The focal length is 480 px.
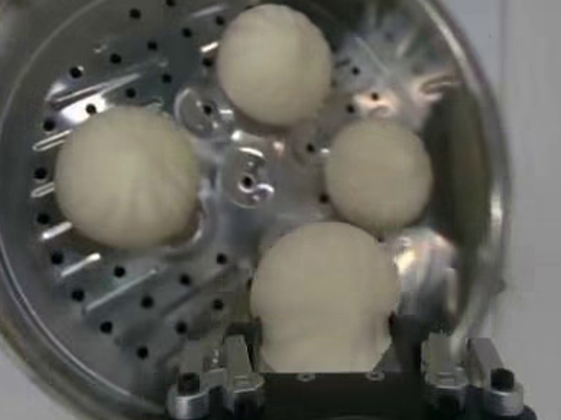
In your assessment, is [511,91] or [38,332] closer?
[38,332]

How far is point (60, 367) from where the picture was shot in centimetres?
22.5

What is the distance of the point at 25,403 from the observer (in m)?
0.376

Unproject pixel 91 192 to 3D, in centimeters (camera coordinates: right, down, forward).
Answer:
(-9.3, -0.8, 24.1)

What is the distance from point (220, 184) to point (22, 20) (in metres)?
0.133

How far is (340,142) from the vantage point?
313 mm

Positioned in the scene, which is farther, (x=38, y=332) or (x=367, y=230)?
(x=367, y=230)

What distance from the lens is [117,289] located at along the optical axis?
0.887 ft

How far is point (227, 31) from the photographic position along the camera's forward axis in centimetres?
29.3

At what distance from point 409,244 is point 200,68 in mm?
179

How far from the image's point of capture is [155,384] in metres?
0.264

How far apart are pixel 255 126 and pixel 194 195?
7.3 centimetres

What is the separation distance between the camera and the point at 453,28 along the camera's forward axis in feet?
0.964

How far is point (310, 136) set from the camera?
325mm

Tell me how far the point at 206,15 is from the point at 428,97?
0.159 meters

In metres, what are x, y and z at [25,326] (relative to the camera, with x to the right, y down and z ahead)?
(-0.113, 0.052, 0.216)

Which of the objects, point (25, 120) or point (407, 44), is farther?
point (407, 44)

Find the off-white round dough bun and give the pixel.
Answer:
(321, 293)
